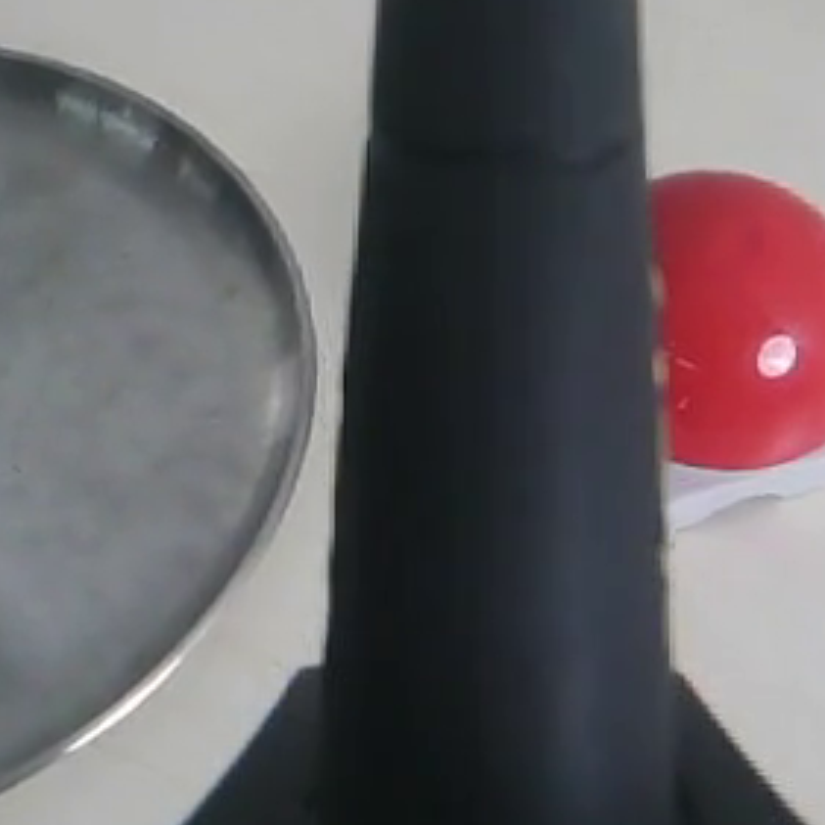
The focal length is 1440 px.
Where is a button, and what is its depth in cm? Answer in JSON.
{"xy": [758, 321], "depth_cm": 36.7}
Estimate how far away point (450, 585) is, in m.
0.080
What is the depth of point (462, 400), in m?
0.083
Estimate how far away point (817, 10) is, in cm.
53.2
